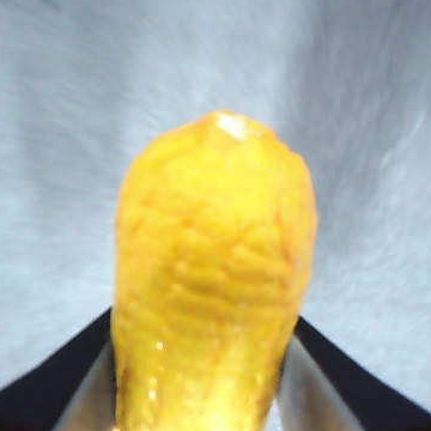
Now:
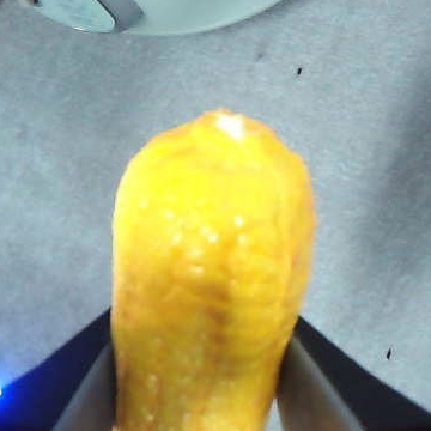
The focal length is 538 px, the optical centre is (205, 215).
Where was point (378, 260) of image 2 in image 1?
hidden
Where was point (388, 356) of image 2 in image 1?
hidden
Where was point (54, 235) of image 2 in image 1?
out of view
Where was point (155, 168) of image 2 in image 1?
moved
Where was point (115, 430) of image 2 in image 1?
moved
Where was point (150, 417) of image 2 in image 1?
moved
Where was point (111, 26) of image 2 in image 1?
out of view
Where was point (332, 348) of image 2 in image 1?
on the gripper
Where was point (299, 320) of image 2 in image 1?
on the gripper
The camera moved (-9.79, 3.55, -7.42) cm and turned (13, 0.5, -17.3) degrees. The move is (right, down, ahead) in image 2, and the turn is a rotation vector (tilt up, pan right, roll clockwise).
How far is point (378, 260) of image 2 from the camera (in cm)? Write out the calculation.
In image 1: hidden, so can't triangulate
Depth by eye ≈ 30.4 cm
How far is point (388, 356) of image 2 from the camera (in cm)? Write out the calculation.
In image 1: hidden, so can't triangulate
Depth by eye ≈ 30.5 cm
